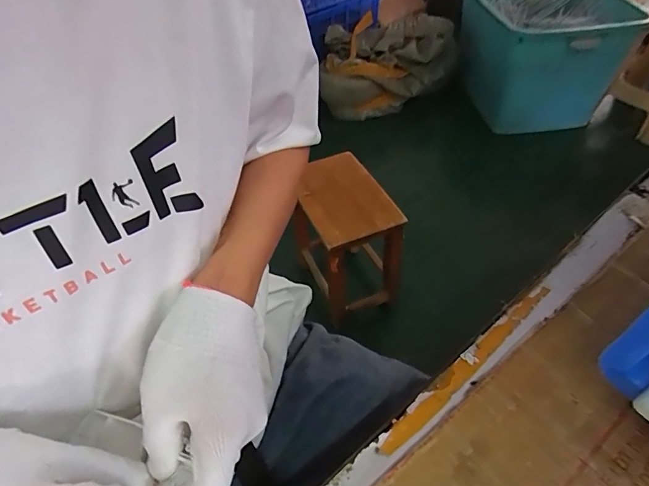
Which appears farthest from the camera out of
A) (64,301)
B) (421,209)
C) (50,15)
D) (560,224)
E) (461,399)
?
(421,209)

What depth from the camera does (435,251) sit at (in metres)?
2.057

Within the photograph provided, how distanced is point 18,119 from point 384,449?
0.293 meters

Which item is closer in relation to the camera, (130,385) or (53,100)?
(53,100)

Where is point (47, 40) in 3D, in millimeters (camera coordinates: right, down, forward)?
(-112, -81, 168)

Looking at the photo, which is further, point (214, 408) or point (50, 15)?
point (214, 408)

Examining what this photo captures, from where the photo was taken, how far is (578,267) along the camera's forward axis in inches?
15.57

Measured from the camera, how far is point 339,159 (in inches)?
42.37

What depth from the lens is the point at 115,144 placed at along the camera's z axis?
19.7cm

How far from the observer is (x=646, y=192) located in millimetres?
460

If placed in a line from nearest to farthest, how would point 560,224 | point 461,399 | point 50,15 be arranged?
point 50,15
point 461,399
point 560,224

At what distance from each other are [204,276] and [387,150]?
6.567 ft

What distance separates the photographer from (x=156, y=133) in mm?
212

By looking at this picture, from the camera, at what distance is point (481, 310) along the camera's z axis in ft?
6.223

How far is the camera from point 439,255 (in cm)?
204.1

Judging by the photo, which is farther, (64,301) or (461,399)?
(461,399)

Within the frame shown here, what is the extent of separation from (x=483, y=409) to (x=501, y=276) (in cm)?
164.4

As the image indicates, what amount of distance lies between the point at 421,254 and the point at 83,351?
6.548 feet

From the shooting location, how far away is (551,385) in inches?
12.29

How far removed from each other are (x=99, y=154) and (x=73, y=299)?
0.077 m

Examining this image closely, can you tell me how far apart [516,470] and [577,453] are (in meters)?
0.046

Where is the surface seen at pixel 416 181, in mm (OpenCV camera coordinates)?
(469, -309, 2084)

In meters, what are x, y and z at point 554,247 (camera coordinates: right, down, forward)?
(0.902, 0.024, 1.588)
